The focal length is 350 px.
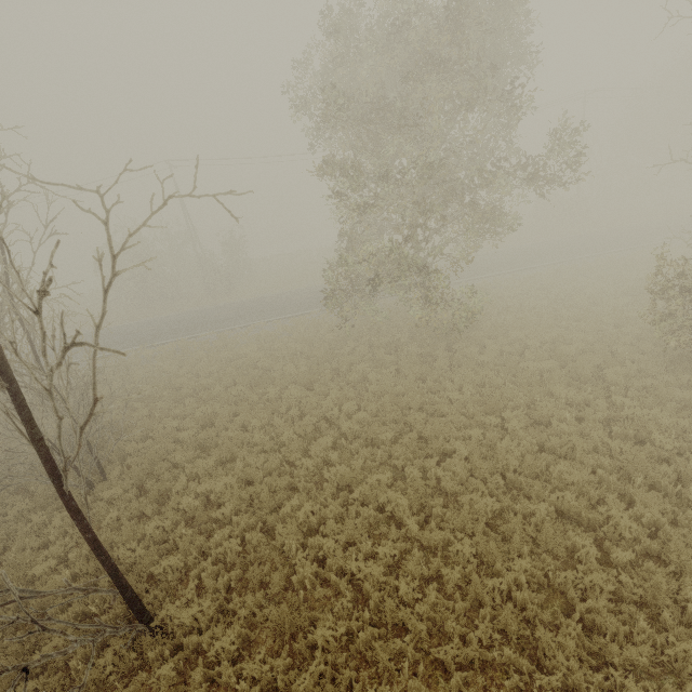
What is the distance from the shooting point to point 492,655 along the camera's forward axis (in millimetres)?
5539

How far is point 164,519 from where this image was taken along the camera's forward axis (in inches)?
340

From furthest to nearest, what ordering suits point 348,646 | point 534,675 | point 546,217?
point 546,217, point 348,646, point 534,675

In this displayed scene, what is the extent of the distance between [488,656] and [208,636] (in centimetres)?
487

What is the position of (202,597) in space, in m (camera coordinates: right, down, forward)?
(-2.98, 5.22, 7.19)

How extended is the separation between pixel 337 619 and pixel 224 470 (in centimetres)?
541

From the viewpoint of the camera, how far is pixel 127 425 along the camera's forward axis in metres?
13.1

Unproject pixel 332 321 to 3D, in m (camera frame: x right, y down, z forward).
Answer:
(-0.81, -1.45, 20.67)

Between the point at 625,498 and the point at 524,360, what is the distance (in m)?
6.51

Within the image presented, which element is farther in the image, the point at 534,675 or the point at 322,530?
the point at 322,530

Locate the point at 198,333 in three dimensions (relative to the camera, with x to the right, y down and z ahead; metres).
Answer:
(-9.77, -0.82, 22.91)

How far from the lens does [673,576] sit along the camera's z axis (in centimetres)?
625

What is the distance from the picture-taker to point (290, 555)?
7.54m

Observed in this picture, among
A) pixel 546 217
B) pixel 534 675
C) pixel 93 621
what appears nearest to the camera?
pixel 534 675

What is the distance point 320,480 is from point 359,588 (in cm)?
317

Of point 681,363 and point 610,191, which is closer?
point 681,363

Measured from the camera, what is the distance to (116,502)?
10008 mm

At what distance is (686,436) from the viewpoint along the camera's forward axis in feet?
29.9

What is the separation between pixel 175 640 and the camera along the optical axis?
21.1 feet

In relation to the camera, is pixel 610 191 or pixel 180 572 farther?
pixel 610 191

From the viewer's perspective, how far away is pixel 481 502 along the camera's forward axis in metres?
7.74
